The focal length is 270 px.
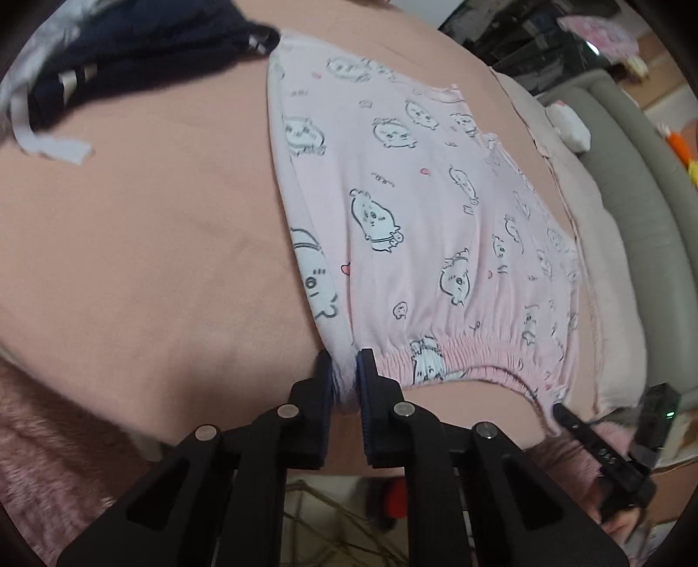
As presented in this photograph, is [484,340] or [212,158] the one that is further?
[484,340]

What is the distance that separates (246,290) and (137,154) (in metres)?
0.115

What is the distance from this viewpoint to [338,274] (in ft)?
0.478

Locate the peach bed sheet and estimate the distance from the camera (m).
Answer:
[152, 227], 0.110 m

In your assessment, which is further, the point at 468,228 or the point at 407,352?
the point at 468,228

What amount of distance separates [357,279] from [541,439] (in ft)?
1.068

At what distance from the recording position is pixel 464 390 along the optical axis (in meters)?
0.185

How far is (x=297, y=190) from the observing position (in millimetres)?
145

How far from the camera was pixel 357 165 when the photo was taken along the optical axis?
17.2 cm

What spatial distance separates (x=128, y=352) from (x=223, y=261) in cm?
6.6

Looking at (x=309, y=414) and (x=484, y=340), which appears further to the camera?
(x=484, y=340)

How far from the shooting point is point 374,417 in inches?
3.06

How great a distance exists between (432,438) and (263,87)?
0.243 meters

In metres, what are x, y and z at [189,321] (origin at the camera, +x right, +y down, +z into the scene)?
(-0.072, 0.014, 0.109)

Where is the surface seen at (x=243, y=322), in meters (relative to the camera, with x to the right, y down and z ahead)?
(-0.048, 0.015, 0.120)

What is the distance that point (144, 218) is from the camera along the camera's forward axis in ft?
0.355

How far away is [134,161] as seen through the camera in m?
0.110

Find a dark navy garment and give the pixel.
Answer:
(131,47)

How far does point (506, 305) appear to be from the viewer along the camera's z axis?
0.738 feet
